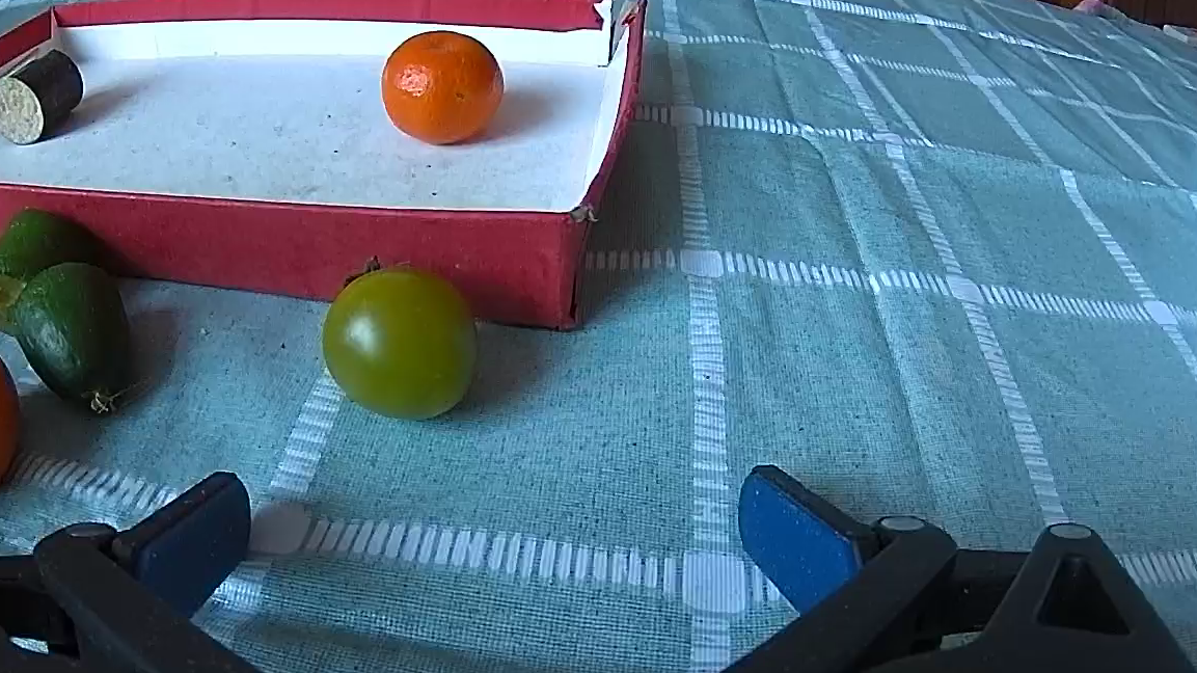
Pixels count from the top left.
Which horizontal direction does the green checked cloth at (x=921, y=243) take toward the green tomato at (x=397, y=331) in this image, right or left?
left
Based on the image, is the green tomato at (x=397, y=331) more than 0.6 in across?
Yep.
